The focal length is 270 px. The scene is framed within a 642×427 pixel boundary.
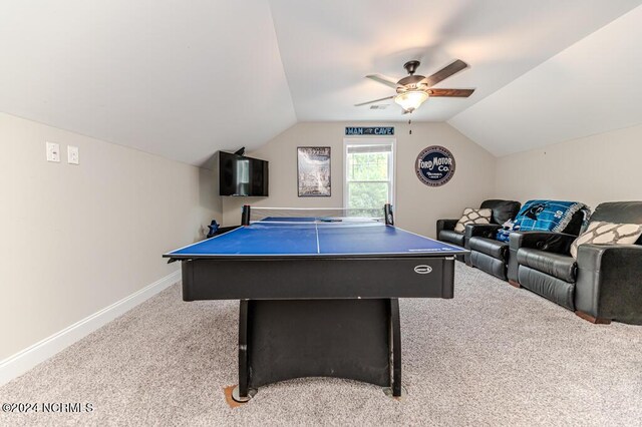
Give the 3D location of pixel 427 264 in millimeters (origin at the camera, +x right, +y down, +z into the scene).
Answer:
(449, 213, 1142)

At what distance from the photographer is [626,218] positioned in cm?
254

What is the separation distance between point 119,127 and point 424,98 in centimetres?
275

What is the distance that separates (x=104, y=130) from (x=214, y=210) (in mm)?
2476

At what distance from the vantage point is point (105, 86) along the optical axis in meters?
1.82

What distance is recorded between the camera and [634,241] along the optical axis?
88.9 inches

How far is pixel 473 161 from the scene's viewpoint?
496cm

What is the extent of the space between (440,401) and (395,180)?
396cm

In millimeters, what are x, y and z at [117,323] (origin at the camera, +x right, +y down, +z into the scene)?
(-1669, 902, 2230)

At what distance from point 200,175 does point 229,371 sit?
3.10m

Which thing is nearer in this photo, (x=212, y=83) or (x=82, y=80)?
(x=82, y=80)

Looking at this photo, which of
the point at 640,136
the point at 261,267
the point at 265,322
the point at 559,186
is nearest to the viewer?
the point at 261,267

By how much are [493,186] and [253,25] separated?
189 inches

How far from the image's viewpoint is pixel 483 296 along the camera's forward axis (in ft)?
9.24

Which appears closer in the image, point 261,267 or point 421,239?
point 261,267

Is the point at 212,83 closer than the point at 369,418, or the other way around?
the point at 369,418

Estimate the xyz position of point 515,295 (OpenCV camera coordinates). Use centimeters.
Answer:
(203, 86, 284)

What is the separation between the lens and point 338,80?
10.4ft

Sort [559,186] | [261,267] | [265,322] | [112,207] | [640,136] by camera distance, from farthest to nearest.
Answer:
[559,186]
[640,136]
[112,207]
[265,322]
[261,267]

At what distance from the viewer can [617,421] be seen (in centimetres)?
123

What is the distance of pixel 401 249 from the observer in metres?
1.24

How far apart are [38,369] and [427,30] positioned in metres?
3.59

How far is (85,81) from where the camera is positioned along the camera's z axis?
170 cm
